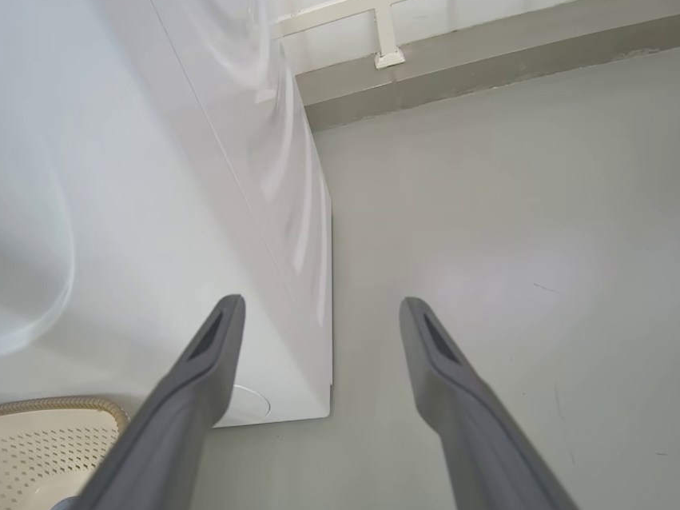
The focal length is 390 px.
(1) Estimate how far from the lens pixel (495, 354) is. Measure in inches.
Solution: 18.3 in
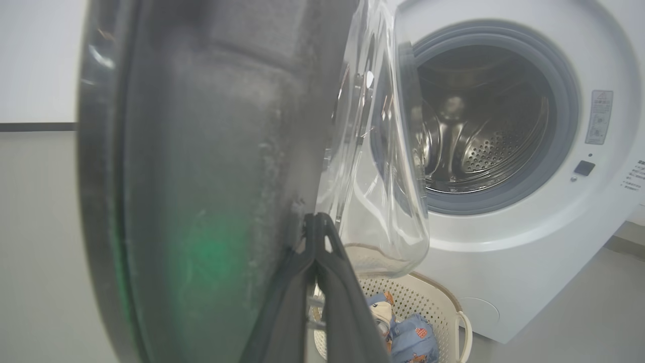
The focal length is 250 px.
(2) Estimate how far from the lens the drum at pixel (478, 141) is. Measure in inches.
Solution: 18.0 in
